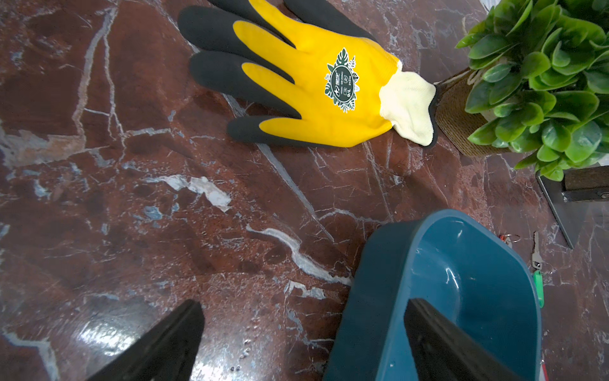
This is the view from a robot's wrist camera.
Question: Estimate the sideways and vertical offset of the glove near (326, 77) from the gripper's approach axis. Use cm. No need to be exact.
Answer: 2 cm right / 9 cm up

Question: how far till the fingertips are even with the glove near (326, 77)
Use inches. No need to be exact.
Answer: Approximately 5 in

